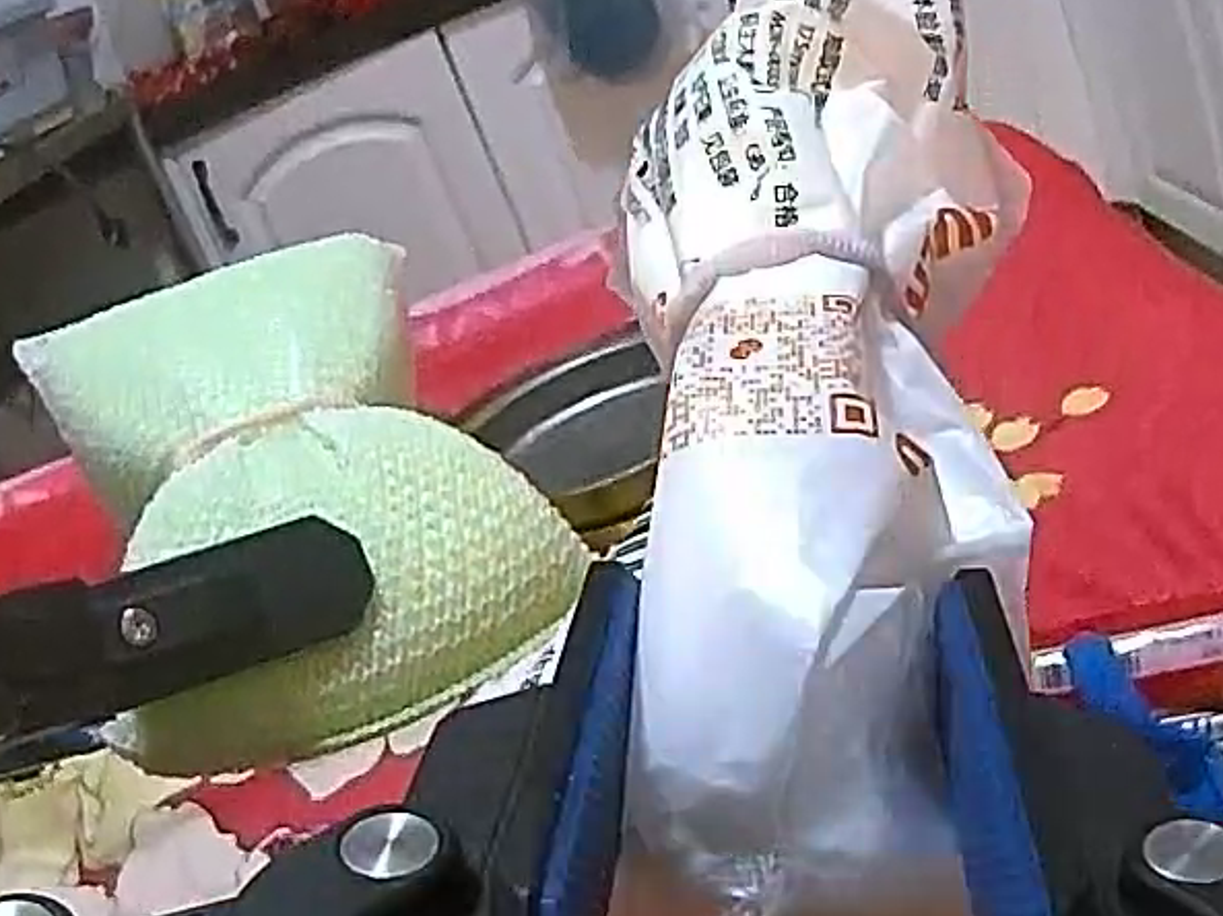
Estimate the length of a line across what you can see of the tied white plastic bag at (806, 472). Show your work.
Real size: about 3.7 cm
Edges: (659, 470), (1005, 475)
Apparent size = sqrt((1005 - 659)^2 + (475 - 470)^2) = 346 px
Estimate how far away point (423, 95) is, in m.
1.62
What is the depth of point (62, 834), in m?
0.37
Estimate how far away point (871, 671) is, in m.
0.11
